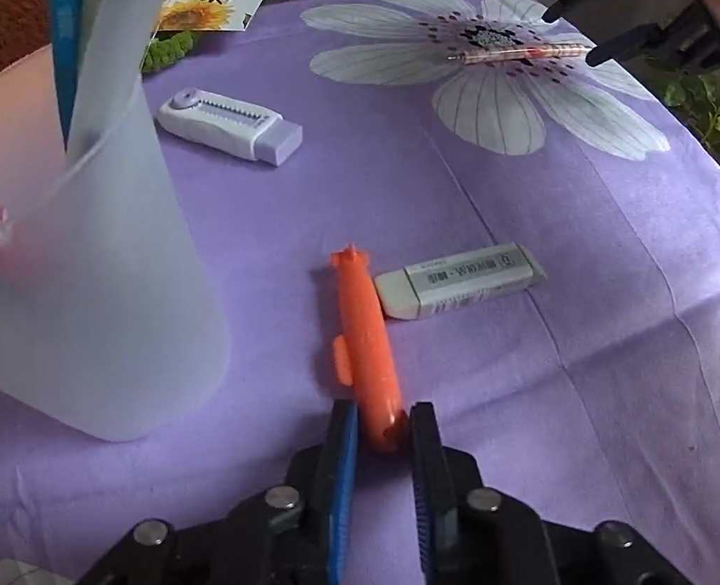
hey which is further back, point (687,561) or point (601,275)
Point (601,275).
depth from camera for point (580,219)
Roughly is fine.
174 mm.
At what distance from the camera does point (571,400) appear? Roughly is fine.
132 mm.
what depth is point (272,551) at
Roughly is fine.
62 mm.
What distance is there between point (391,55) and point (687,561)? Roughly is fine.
296 mm.
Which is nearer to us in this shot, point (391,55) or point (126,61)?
Point (126,61).
